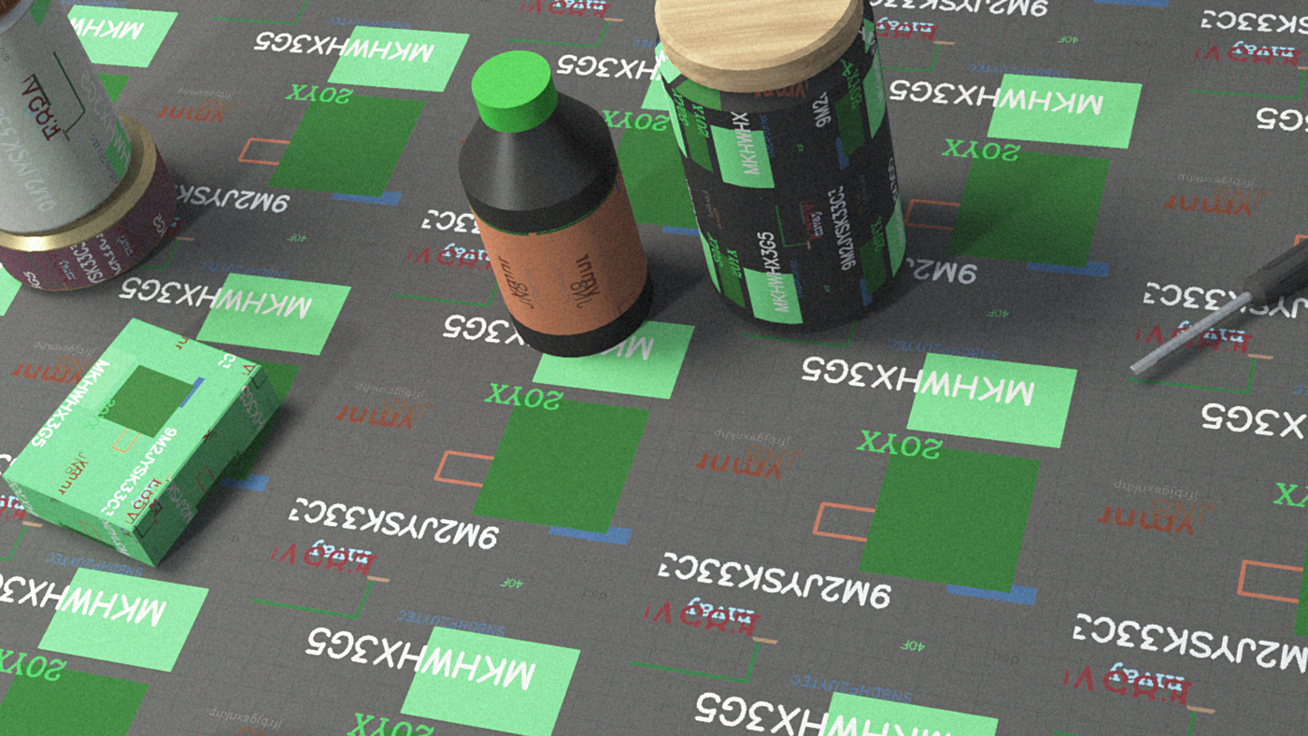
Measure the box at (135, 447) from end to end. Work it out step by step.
True size ~ 9.3 cm
Edge pixels: (71, 531), (212, 347)
Size in the image = sqrt((212 - 71)**2 + (531 - 347)**2) = 232 px
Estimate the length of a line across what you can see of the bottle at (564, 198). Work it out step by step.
True size ~ 5.9 cm
Edge pixels: (477, 227), (622, 179)
Size in the image = sqrt((622 - 477)**2 + (227 - 179)**2) = 153 px
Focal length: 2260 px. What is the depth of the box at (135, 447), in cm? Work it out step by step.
Depth = focal length * true size / size in the image = 2260 * 9.3 / 232 = 90.6 cm
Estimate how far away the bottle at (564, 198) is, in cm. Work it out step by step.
Depth = focal length * true size / size in the image = 2260 * 5.9 / 153 = 87.2 cm
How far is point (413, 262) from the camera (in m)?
0.971
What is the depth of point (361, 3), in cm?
108.5
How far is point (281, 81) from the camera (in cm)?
106.0
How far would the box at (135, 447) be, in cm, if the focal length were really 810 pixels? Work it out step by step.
Depth = focal length * true size / size in the image = 810 * 9.3 / 232 = 32.5 cm
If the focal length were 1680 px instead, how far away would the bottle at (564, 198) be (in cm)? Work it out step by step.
Depth = focal length * true size / size in the image = 1680 * 5.9 / 153 = 64.8 cm
